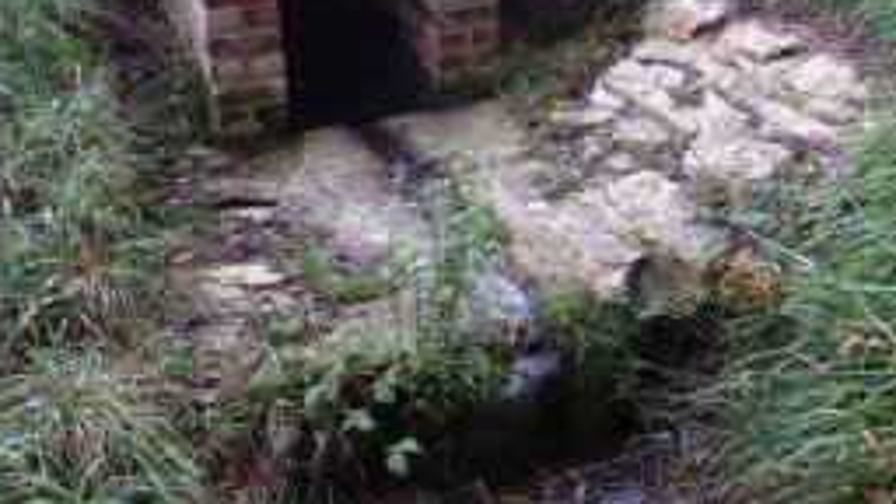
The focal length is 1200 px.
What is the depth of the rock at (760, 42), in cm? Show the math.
Edges: (722, 29), (801, 52)
True span: about 26.2 cm
Apparent span = sqrt((801 - 722)^2 + (52 - 29)^2) = 82 px
Depth = focal length * true span / apparent span = 1200 * 26.2 / 82 = 383.4 cm
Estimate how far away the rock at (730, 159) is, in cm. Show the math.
Edges: (684, 154), (787, 161)
True span: about 29.2 cm
Apparent span = sqrt((787 - 684)^2 + (161 - 154)^2) = 103 px
Depth = focal length * true span / apparent span = 1200 * 29.2 / 103 = 340.2 cm
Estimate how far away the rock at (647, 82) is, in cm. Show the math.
Edges: (599, 76), (700, 92)
True span: about 33.2 cm
Apparent span = sqrt((700 - 599)^2 + (92 - 76)^2) = 102 px
Depth = focal length * true span / apparent span = 1200 * 33.2 / 102 = 390.6 cm
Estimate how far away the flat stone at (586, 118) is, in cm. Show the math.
Edges: (548, 118), (616, 118)
True span: about 21.7 cm
Apparent span = 616 - 548 = 68 px
Depth = focal length * true span / apparent span = 1200 * 21.7 / 68 = 382.9 cm
